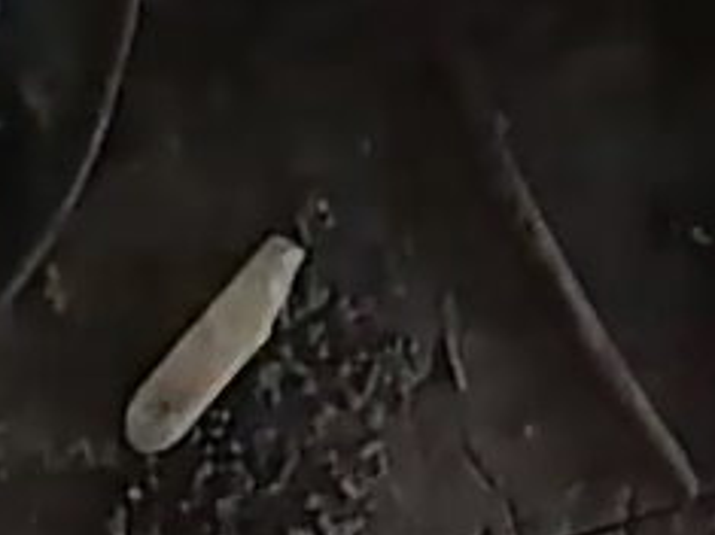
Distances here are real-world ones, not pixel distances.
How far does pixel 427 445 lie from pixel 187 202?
6.6 centimetres

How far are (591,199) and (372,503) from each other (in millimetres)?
72

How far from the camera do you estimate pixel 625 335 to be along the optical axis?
33.2 cm

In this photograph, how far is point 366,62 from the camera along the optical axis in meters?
0.335

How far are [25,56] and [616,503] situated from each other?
0.143 metres

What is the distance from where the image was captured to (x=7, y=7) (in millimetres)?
340

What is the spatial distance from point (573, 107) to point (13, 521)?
134 millimetres

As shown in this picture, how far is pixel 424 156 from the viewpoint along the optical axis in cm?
33.5

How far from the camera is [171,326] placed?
1.111 feet

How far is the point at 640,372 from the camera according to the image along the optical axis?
332 mm

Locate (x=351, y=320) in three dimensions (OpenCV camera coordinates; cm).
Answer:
(-0.1, 1.0, 33.8)

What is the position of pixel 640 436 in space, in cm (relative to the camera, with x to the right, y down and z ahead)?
(5.4, 3.2, 33.4)

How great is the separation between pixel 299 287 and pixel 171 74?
0.047m

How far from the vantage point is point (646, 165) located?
332 mm

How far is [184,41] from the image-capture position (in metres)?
0.336

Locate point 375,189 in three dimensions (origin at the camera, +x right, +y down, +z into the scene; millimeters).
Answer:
(3, -15, 337)

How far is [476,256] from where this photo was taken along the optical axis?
1.103 ft

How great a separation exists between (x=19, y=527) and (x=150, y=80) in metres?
0.090
